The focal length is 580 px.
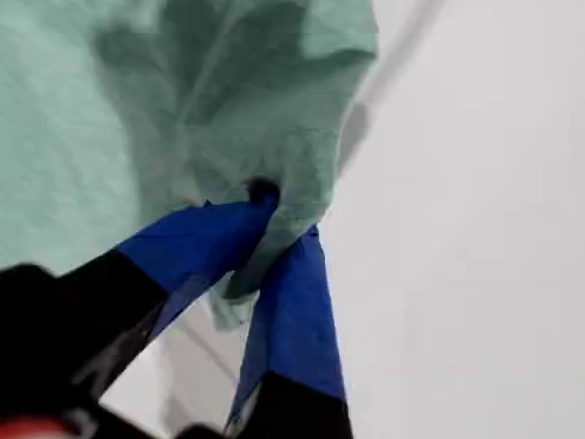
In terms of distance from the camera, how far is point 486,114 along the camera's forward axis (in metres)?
0.225

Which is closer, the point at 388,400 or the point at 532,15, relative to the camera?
the point at 532,15

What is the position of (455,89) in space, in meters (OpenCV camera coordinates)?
(0.061, -0.049, 0.222)

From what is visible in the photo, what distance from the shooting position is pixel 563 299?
25.4 centimetres

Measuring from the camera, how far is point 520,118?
0.734 feet

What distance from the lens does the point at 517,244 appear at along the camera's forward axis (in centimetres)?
24.6

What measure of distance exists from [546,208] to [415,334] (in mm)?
81

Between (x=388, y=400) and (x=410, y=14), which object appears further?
(x=388, y=400)

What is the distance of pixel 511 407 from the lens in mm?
285

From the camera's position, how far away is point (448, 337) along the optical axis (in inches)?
10.68

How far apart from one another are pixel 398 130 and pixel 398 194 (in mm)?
27

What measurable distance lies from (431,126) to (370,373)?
12.8cm

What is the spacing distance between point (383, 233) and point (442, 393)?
9.5 centimetres

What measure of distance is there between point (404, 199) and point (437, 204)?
0.045ft

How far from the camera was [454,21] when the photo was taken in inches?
8.39

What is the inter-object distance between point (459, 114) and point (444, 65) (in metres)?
0.019

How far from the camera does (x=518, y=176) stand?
0.766 ft

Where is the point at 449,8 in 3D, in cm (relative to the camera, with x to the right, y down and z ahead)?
(5.5, -7.4, 21.1)

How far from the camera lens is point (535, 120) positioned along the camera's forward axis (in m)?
0.223

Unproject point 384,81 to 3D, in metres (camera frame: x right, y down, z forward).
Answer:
(0.035, -0.052, 0.224)
